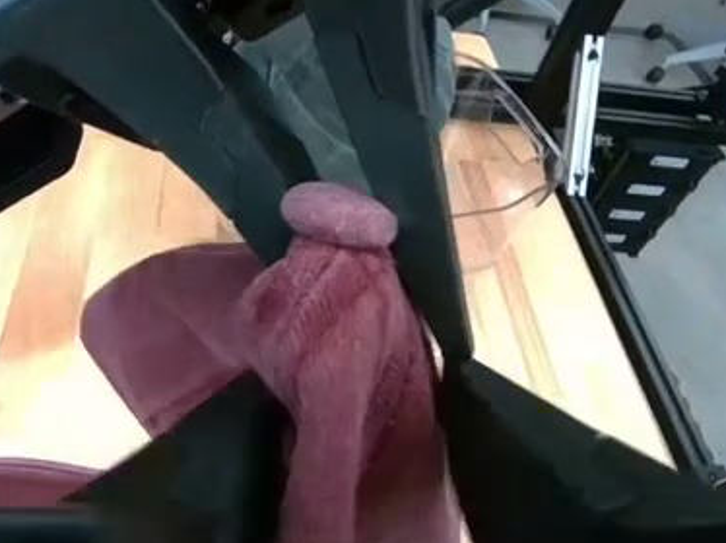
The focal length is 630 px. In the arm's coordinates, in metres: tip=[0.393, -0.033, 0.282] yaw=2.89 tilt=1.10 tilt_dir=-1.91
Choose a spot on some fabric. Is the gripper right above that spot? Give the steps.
Fabric: at (202, 317)
Going straight down, the gripper lands at: (368, 383)
Gap right in the picture ≈ -0.030 m
Gap up in the picture ≈ 0.012 m
Picture right, in the arm's axes = (cos(yaw), sin(yaw)) = (cos(2.89), sin(2.89)) = (-0.969, 0.249)
Picture up, in the arm's axes = (-sin(yaw), cos(yaw)) = (-0.249, -0.969)
Move = gap right × picture right + gap up × picture up = -0.030 × (-0.969, 0.249) + 0.012 × (-0.249, -0.969) = (0.026, -0.019) m
New position = tip + move = (0.393, -0.033) + (0.026, -0.019) = (0.419, -0.052) m
Distance to move = √(0.026² + (-0.019)²) = 0.032 m
Lined up (within 0.02 m)? 0.032 ≥ 0.02, so no
